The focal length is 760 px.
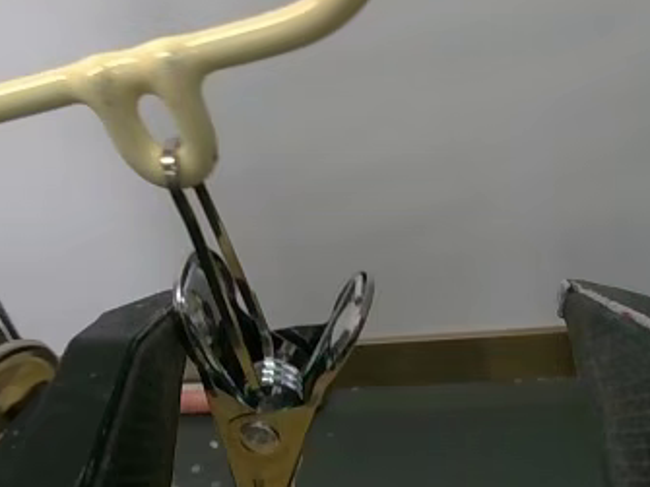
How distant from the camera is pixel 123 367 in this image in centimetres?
7.7

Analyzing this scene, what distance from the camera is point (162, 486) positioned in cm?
8.5

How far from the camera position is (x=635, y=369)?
87 mm

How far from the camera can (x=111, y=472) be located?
0.069 metres

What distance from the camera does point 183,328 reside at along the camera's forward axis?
0.100 m

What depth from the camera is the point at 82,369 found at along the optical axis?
0.078 m

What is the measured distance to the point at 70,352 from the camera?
0.267ft

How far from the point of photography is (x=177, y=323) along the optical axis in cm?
9.7

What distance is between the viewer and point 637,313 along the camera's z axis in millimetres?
88
